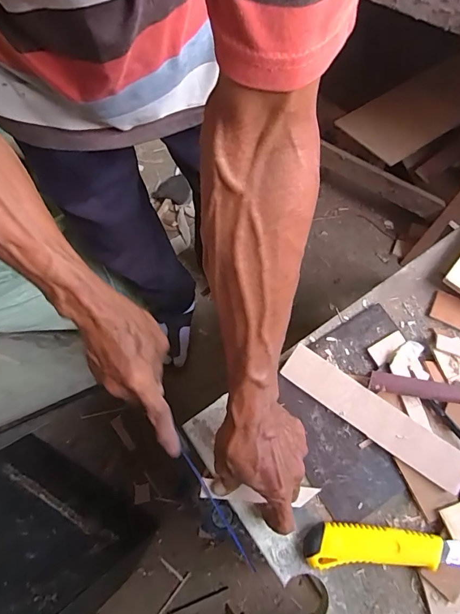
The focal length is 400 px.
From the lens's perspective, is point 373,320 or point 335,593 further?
point 373,320

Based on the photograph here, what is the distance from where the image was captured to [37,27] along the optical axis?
34.9 cm

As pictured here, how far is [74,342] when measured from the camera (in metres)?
0.968

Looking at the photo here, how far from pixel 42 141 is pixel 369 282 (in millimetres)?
893

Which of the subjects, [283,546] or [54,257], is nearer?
[54,257]

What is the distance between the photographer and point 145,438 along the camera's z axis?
97.5 centimetres

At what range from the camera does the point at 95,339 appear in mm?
376

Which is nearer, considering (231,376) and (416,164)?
(231,376)

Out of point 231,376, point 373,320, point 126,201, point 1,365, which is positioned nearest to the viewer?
point 231,376

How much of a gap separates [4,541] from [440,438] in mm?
530

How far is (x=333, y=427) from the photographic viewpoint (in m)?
0.435

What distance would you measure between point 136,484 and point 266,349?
2.522ft

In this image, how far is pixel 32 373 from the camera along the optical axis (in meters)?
0.789

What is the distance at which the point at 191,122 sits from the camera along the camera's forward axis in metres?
0.525

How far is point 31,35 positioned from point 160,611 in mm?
1002

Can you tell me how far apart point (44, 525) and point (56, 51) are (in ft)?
1.994

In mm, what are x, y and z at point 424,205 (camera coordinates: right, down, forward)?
(526, -275, 1051)

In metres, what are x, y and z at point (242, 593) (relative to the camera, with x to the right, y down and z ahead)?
(0.028, 0.614, 0.851)

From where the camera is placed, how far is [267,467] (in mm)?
349

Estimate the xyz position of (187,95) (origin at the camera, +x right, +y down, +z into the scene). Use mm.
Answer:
(-51, -262, 494)

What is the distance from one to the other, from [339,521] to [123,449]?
2.259ft

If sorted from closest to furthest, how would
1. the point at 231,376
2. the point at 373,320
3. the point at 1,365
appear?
the point at 231,376
the point at 373,320
the point at 1,365

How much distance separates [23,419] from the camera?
61.5 centimetres
